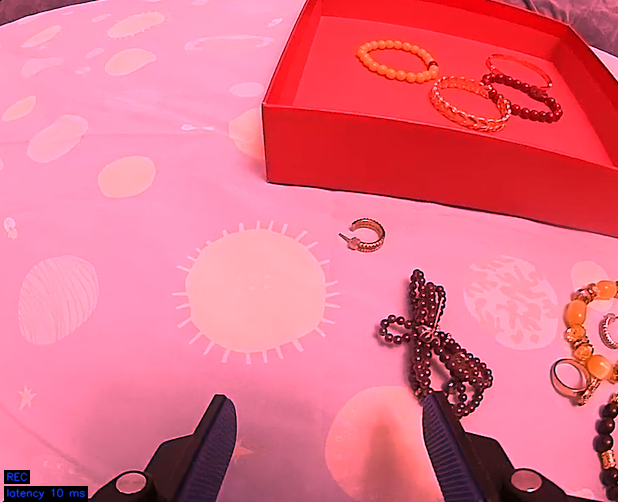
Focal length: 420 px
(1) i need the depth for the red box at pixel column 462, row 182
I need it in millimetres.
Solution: 194
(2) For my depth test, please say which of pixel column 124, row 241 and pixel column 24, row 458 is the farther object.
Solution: pixel column 124, row 241
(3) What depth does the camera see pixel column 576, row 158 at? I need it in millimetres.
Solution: 166
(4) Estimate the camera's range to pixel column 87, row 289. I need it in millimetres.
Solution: 173
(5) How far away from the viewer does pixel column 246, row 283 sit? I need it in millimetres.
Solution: 178
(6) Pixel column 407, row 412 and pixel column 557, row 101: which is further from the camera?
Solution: pixel column 557, row 101
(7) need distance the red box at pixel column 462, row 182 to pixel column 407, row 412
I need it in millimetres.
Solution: 113
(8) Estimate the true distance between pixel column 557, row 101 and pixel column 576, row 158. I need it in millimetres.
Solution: 169
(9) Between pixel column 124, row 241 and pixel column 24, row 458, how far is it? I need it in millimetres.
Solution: 111
